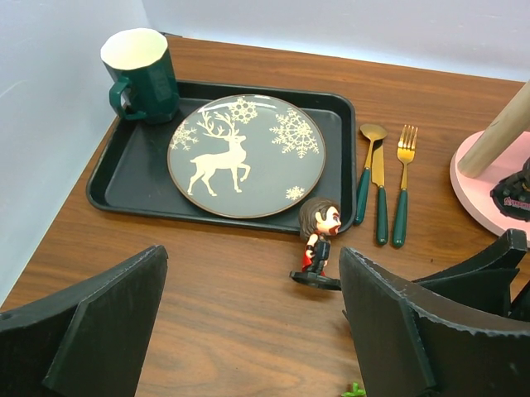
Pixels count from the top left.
[request] Is it a move to the right to line the TCP up with the tray near (125, 174)?
[reply] no
[request] Find the distance between the tray near (125, 174) and the camera. I need it in centimetres.
[reply] That's 44.5 centimetres.
[request] In this picture, the caped toy near (319, 240) is left of the gripper or right?
[reply] My answer: right.
[request] Work out how far the caped toy near (319, 240) is from the camera's viewpoint. I need it in centimetres.
[reply] Approximately 34.2 centimetres.
